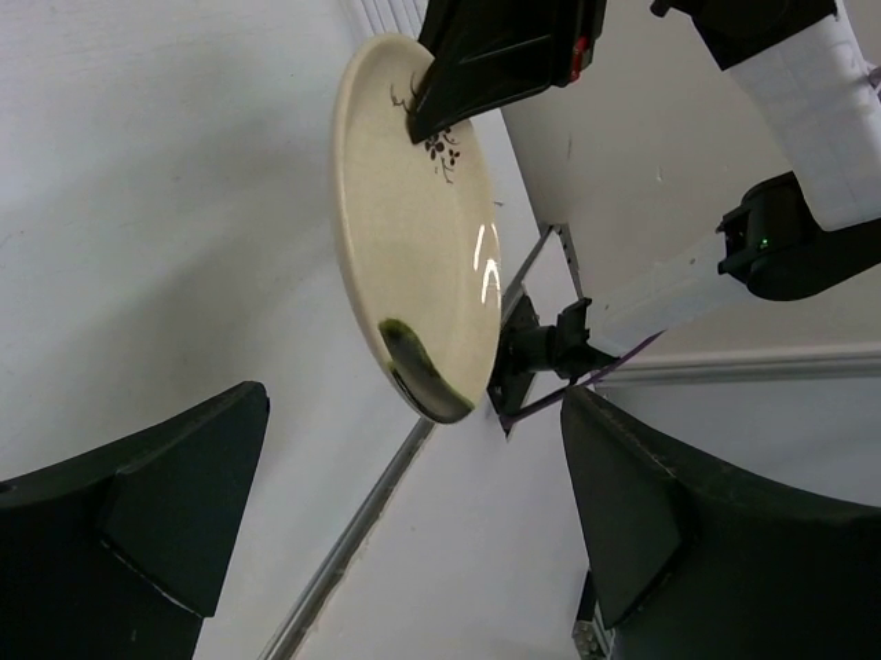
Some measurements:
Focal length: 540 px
Only counting the approach direction, the plate at (415, 234) is forward of the fingertip plane by 9.8 centimetres.
